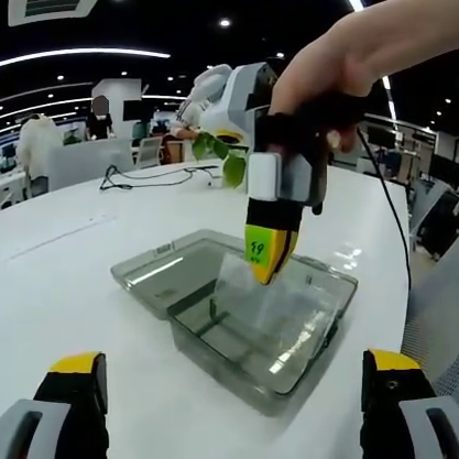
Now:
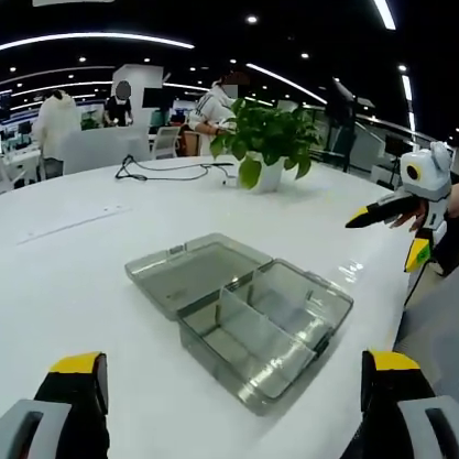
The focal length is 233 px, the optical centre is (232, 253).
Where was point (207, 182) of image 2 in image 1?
[192, 184]
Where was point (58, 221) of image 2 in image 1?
[45, 235]
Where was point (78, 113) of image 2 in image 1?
[60, 132]
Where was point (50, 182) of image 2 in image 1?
[36, 199]
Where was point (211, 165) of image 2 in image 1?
[196, 169]
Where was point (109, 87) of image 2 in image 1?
[89, 103]
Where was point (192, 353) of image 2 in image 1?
[187, 353]
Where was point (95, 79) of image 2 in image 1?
[74, 97]
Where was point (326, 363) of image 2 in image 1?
[338, 348]
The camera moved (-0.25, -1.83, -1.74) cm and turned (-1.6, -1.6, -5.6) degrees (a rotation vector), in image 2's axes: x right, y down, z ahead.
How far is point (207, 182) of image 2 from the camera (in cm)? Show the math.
In image 1: (192, 184)
Lens distortion: small
With the camera's turn undone = (192, 184) rotated by (1.6, 1.6, 5.6) degrees = (206, 174)
Shift in y = 174 - 182 = -8 px, too small to triangulate
Estimated depth ≈ 76.8 cm
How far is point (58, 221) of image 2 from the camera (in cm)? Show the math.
In image 1: (45, 235)
Lens distortion: too large to triangulate
Estimated depth ≈ 41.5 cm
